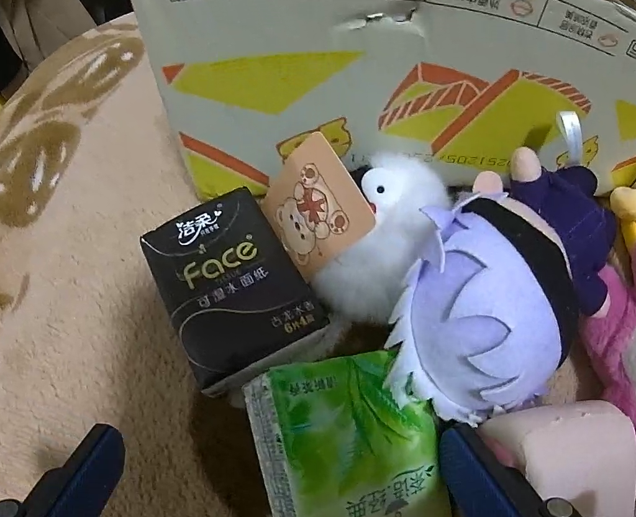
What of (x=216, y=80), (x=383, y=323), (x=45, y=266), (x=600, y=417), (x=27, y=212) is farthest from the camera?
(x=27, y=212)

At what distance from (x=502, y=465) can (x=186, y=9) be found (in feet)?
0.473

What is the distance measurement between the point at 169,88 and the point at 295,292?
3.13 inches

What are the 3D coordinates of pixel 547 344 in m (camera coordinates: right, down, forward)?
(0.067, 0.022, 0.095)

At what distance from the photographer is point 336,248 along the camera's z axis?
0.411 ft

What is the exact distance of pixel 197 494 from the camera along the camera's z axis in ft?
0.362

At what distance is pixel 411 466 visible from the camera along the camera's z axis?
0.092m

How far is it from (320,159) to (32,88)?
0.358 meters

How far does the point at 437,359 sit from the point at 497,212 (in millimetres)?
46

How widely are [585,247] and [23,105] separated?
1.373 feet

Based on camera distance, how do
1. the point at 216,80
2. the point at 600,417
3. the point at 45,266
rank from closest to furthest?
the point at 600,417 < the point at 216,80 < the point at 45,266

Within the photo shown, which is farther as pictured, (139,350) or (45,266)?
(45,266)

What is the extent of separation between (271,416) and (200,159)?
98mm

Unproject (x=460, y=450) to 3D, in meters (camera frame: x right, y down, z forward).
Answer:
(0.039, 0.049, 0.087)

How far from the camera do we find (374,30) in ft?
0.328

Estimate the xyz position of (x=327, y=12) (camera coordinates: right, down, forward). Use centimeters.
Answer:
(0.4, -7.1, 9.3)

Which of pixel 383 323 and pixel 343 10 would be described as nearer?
pixel 343 10

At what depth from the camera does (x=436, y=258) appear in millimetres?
100

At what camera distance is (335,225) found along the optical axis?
4.91 inches

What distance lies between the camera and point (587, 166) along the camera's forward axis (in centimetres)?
15.7

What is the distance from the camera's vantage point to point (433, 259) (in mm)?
101

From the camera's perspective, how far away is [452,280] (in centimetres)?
9.7

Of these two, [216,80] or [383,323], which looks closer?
[216,80]
